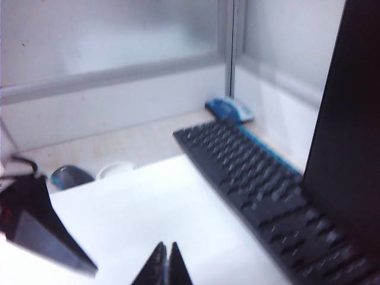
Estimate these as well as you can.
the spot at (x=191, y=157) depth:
50.4 centimeters.
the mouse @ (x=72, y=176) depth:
54.1 centimeters.
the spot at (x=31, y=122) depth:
63.9 centimeters.
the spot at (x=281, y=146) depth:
63.8 centimeters.
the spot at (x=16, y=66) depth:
58.4 centimeters.
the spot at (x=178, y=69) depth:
72.1 centimeters.
